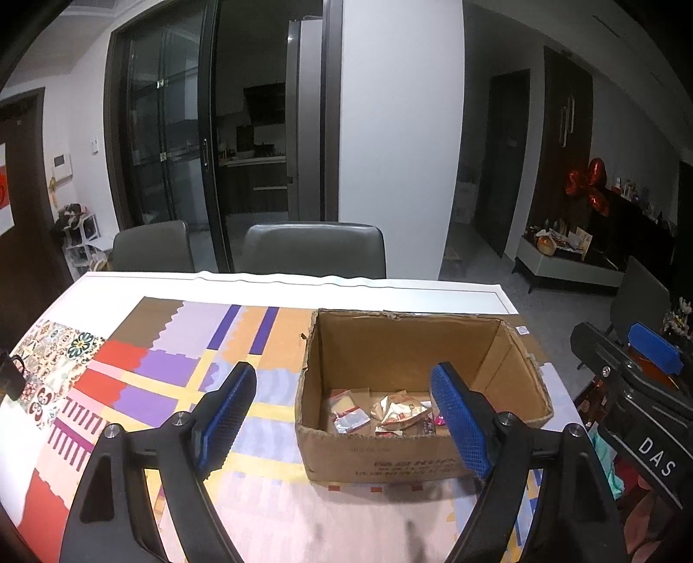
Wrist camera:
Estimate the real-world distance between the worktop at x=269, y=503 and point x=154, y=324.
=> 17.6 in
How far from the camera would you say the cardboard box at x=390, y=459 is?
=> 7.7 in
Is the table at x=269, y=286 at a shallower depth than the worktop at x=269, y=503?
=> no
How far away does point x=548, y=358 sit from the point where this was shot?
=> 16.0 in
